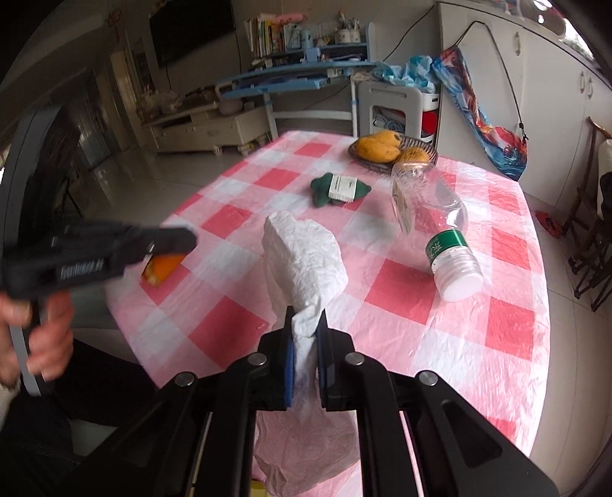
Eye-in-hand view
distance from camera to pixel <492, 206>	24.8 centimeters
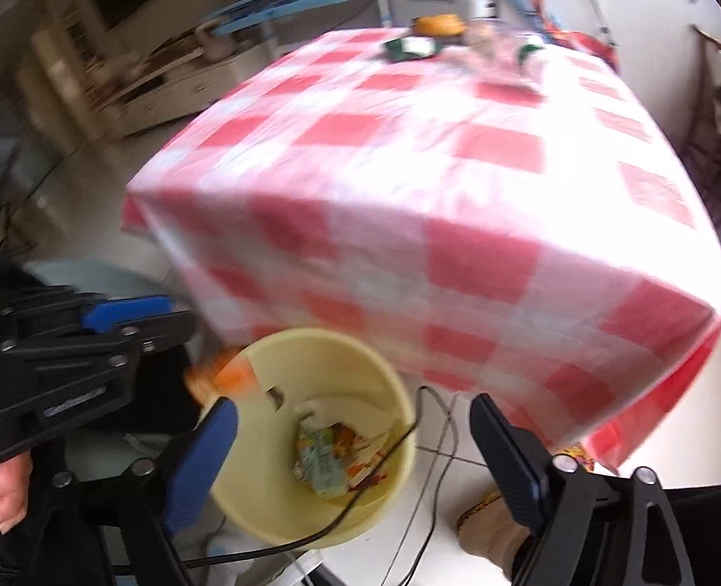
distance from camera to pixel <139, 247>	93.1 centimeters
